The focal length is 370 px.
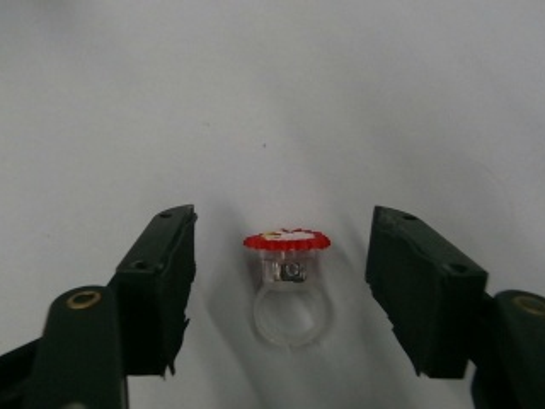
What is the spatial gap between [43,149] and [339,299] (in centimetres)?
11.8

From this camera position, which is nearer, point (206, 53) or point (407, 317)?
point (407, 317)

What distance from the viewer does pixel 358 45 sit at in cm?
13.6

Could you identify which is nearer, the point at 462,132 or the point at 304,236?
the point at 304,236

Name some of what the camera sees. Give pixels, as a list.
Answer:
- small ring (285, 282)

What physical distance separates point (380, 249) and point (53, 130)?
12.4cm

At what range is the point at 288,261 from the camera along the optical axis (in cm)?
10.4

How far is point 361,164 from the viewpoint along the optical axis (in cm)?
12.4

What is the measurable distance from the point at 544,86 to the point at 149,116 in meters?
0.134

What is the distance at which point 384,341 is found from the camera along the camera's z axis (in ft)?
0.356

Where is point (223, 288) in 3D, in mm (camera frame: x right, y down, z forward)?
(-15, 26, 115)

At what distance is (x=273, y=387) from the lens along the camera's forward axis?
4.19 inches

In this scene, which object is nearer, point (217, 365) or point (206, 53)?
point (217, 365)

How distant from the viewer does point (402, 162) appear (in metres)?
0.123

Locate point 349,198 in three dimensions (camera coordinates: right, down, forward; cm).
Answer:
(2.4, -0.2, 12.1)

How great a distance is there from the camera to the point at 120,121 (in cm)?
13.3

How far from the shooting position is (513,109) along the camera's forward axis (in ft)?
0.412

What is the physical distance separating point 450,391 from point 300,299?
4.6 centimetres
